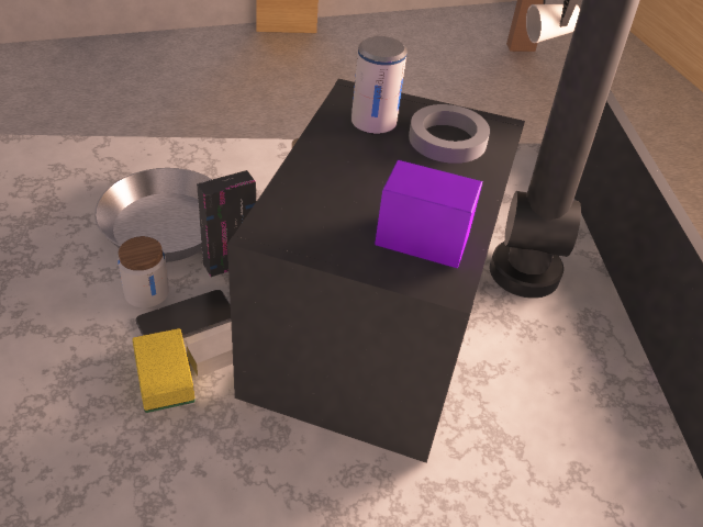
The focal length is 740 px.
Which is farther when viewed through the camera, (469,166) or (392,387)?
(469,166)

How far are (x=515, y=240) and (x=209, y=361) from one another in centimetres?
53.2

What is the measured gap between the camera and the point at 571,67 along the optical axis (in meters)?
1.073

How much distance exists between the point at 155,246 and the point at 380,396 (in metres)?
0.446

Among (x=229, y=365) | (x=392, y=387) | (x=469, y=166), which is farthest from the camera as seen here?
(x=229, y=365)

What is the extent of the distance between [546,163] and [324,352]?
1.572 feet

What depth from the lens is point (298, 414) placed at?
1063mm

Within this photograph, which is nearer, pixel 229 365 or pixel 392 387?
pixel 392 387

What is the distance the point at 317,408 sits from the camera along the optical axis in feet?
3.405

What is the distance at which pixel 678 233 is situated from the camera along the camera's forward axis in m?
1.130

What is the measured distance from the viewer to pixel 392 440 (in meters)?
1.031

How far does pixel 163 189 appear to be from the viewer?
1.405m

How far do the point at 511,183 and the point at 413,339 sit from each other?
0.735 metres

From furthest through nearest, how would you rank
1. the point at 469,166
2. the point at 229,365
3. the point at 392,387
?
1. the point at 229,365
2. the point at 469,166
3. the point at 392,387

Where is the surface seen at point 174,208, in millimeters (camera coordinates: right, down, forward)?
(-336, -105, 1379)

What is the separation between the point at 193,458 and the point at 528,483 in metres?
0.465

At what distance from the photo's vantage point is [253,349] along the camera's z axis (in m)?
0.994

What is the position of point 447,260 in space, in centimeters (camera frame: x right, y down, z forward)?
(11.2, -0.3, 87.0)

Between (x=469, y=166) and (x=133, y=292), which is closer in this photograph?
(x=469, y=166)

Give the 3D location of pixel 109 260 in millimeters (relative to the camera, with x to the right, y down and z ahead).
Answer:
(-425, -5, 1271)

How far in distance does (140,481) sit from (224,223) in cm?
42.7

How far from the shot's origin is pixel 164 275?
1.178 meters

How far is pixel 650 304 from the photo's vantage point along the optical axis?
47.52 inches
